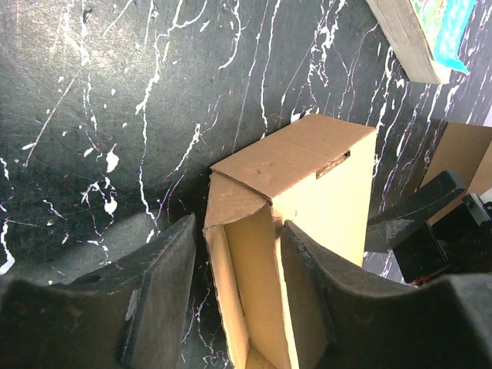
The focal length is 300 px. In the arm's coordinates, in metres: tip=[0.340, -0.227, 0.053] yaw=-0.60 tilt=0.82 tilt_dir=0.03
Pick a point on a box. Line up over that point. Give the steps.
Box: pixel (306, 174)
Spot straight below the gripper: (195, 199)
Offset right in the picture ≈ 0.033 m
Offset up in the picture ≈ 0.023 m
Picture right, in the arm's axes = (cos(yaw), sin(yaw)) = (cos(-0.60), sin(-0.60)) = (0.825, -0.565)
Picture up, in the arm's axes = (-sin(yaw), cos(yaw)) = (0.565, 0.825)
Move = offset right × picture right + offset up × picture up = 0.033 × (0.825, -0.565) + 0.023 × (0.565, 0.825) = (0.040, 0.000) m
Target = tip + move = (0.340, -0.227) + (0.040, 0.000) = (0.380, -0.227) m
Length of the move = √(0.040² + 0.000²) = 0.040 m
Lined up already (within 0.02 m)? 0.040 ≥ 0.02, so no
